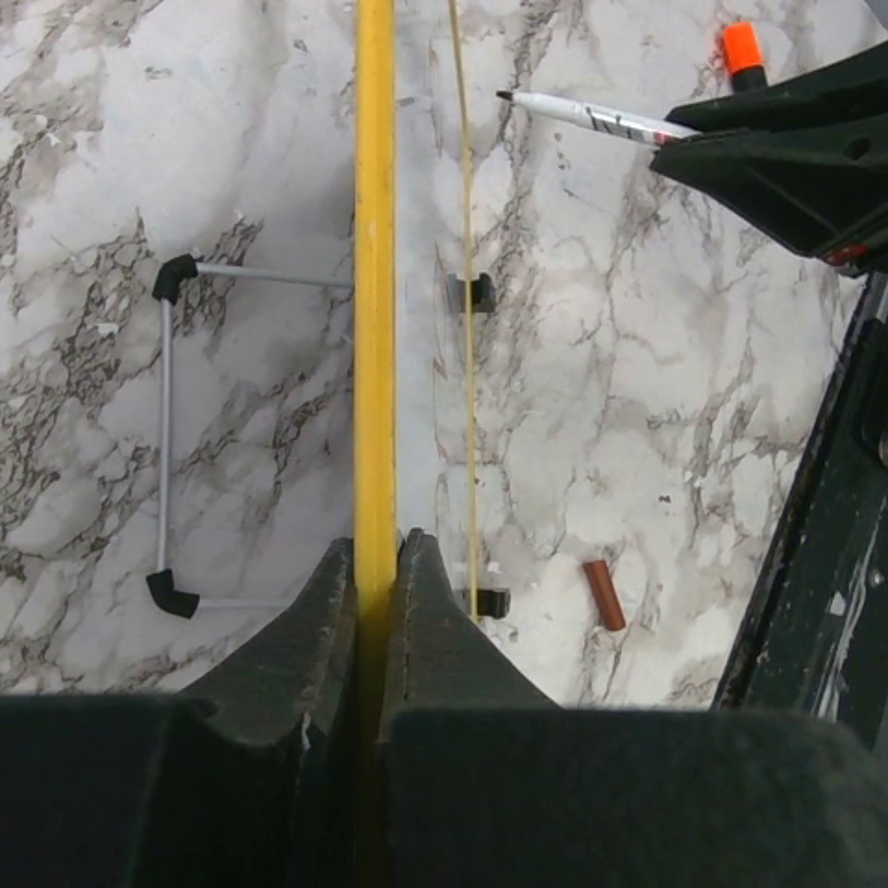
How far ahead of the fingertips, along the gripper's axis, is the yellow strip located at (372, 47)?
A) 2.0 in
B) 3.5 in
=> A) 2.0 in
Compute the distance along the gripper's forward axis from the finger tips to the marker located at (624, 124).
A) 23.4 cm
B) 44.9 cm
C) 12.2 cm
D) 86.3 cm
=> A) 23.4 cm
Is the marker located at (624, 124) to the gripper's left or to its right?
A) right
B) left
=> A) right
